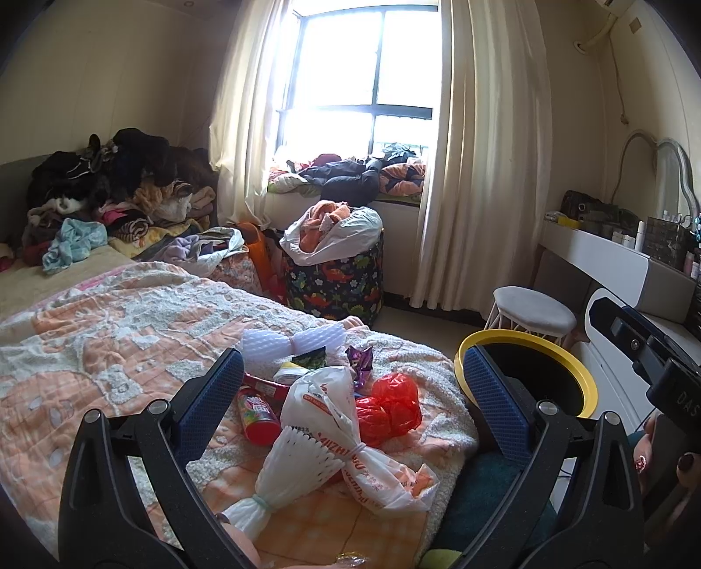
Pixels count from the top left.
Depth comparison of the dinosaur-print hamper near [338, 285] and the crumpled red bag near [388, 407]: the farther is the dinosaur-print hamper.
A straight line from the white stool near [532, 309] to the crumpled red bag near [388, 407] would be 0.78 m long.
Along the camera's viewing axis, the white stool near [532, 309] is 0.77 m out.
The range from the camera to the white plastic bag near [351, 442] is 0.19 m.
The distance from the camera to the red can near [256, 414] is 0.21 m.
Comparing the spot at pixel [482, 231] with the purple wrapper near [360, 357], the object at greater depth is the spot at pixel [482, 231].
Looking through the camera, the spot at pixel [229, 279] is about 1.30 m away.
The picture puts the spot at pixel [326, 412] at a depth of 0.21 m.
